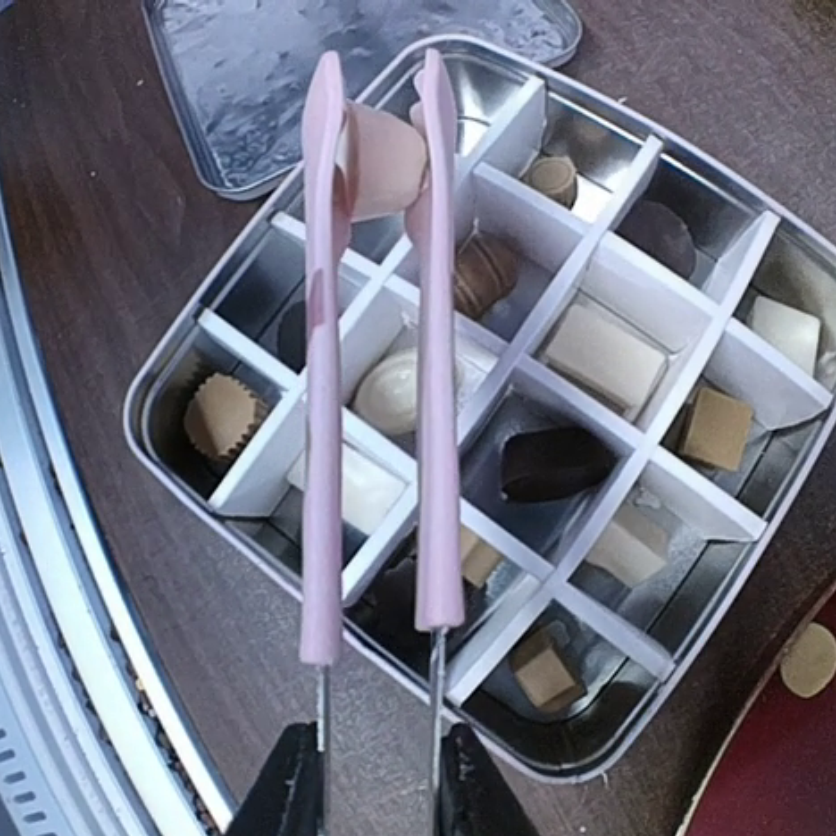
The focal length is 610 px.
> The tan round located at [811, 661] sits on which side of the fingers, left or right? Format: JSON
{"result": "right"}
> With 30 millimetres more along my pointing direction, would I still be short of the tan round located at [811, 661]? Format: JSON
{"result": true}
